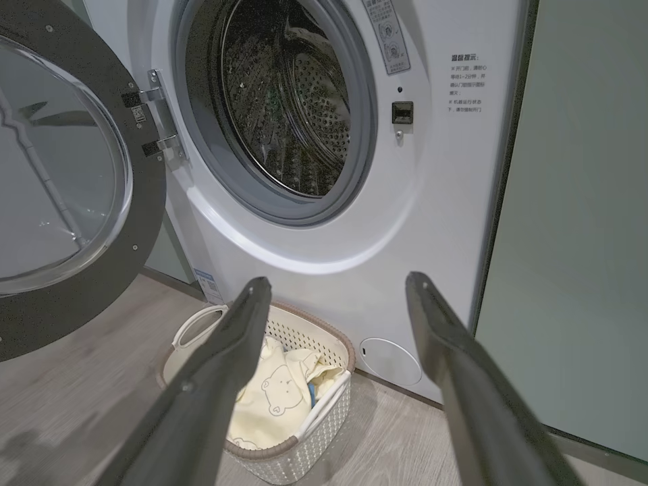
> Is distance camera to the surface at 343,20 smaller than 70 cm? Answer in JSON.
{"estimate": true}
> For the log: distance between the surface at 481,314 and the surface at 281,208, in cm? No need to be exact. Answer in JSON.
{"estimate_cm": 33}
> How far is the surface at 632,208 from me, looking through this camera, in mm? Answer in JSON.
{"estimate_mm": 254}
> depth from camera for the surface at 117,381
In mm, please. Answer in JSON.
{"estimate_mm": 711}
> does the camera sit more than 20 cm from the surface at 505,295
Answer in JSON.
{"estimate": true}
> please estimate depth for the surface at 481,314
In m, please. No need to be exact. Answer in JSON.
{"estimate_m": 0.39}
